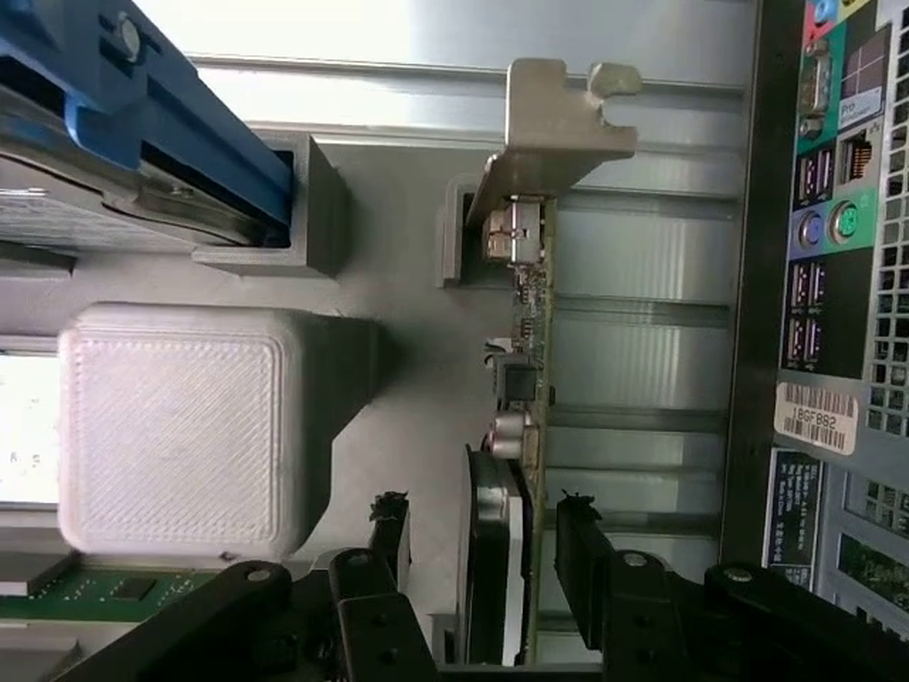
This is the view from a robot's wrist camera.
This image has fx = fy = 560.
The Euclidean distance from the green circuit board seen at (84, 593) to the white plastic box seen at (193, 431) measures 17.5 centimeters.
